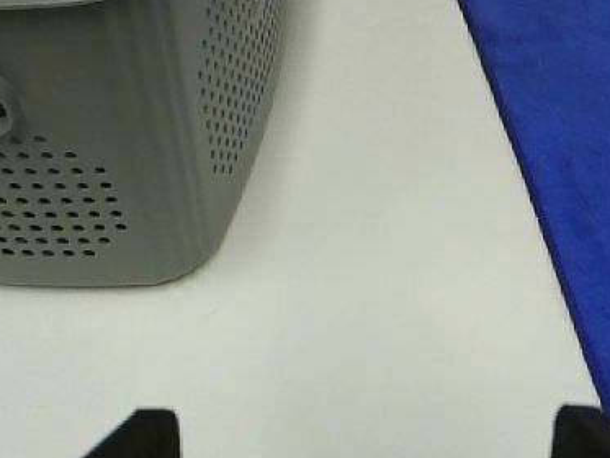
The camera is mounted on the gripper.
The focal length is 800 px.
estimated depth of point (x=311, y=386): 411 mm.
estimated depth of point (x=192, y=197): 421 mm.
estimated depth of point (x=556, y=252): 459 mm.
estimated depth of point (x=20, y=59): 340 mm.
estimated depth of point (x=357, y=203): 495 mm.
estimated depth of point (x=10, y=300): 461 mm.
